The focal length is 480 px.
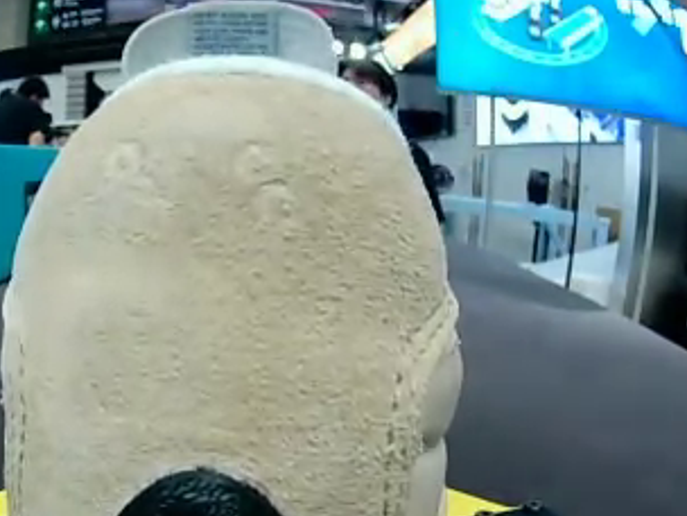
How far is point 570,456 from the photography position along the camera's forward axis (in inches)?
7.54

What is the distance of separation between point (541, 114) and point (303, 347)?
175.26 inches

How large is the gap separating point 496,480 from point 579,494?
0.038 metres

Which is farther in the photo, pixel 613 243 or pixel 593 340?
pixel 613 243

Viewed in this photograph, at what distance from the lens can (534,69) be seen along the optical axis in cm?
148.2

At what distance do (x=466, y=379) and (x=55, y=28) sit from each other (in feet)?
20.801

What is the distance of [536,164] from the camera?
3929 millimetres

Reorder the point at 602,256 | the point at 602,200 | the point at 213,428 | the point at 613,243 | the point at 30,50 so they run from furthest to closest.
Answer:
the point at 30,50
the point at 602,200
the point at 613,243
the point at 602,256
the point at 213,428

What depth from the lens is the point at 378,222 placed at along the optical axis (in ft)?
0.209

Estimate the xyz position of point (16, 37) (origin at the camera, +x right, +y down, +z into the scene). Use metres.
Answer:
(-3.917, -2.980, 4.578)

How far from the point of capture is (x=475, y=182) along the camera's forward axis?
472.7 cm

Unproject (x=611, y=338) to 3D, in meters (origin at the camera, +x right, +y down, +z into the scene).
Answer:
(0.242, 0.063, 0.374)

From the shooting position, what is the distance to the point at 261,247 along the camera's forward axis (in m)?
0.057

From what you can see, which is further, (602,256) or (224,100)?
(602,256)

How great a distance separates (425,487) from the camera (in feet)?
0.197

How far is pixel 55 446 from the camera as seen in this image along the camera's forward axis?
1.86 inches

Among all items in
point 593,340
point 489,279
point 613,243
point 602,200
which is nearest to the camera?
point 593,340

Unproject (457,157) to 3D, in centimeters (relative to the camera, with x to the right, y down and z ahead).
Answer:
(126.1, -108.1, 501.6)

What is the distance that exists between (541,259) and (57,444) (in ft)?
11.345

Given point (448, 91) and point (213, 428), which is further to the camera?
point (448, 91)

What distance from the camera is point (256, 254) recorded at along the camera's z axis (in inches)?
2.23

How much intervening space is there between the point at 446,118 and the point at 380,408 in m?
5.409

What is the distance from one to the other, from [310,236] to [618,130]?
3.719m
